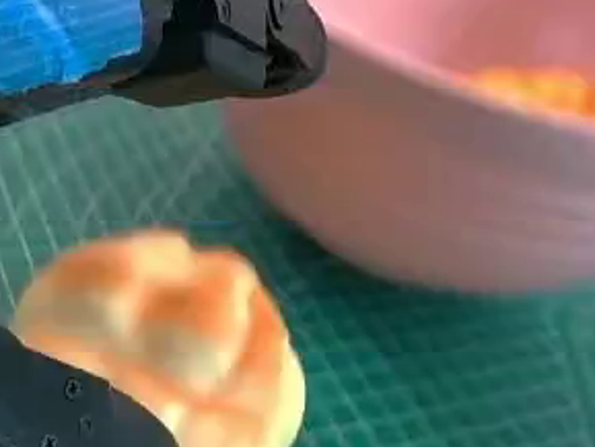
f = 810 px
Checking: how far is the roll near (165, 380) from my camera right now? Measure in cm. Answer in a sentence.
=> The depth is 17.2 cm.
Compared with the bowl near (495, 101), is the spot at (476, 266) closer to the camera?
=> No
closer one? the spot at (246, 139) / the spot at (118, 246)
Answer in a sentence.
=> Pretty sure it's the spot at (118, 246).
